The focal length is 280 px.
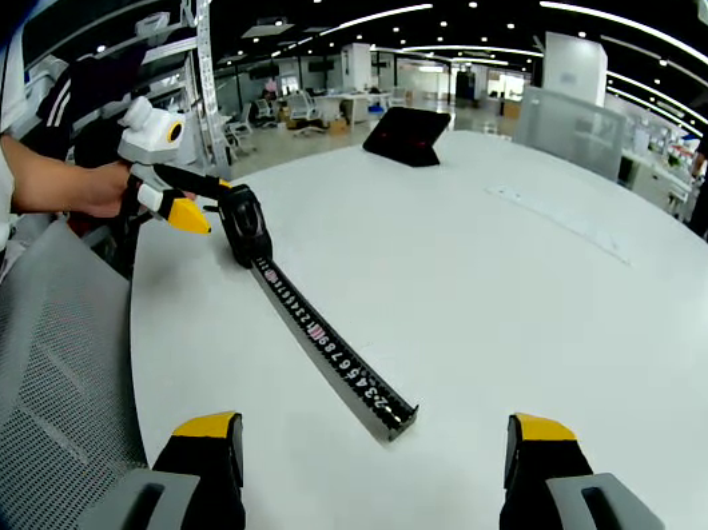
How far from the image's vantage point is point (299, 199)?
17.71 inches

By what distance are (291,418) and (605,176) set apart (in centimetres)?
118.5

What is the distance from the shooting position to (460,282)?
0.271 m

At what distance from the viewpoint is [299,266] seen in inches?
12.18

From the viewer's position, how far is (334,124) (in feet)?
13.044

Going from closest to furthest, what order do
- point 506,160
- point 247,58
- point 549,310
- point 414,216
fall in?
point 549,310
point 414,216
point 506,160
point 247,58

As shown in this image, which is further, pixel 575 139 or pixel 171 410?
pixel 575 139

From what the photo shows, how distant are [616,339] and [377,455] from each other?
25.6cm

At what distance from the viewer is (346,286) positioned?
278 millimetres

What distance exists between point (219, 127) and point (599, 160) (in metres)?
1.432

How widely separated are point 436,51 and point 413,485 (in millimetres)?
6604

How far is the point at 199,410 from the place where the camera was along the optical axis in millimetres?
175

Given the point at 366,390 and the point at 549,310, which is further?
the point at 549,310

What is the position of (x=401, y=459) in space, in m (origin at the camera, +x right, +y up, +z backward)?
(0.028, -0.122, -0.145)

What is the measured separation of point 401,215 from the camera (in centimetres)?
38.6

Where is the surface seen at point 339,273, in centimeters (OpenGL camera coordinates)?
(-1.5, -0.8, -29.5)

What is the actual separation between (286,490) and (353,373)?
0.316 ft

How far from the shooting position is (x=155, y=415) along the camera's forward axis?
167mm

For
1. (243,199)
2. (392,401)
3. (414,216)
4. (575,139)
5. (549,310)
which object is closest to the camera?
(392,401)

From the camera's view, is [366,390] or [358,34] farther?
[358,34]

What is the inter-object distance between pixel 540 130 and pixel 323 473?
1.230 m

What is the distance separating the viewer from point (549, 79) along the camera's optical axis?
338.4cm

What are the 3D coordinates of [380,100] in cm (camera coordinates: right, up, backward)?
(39.8, 283.4, -428.1)
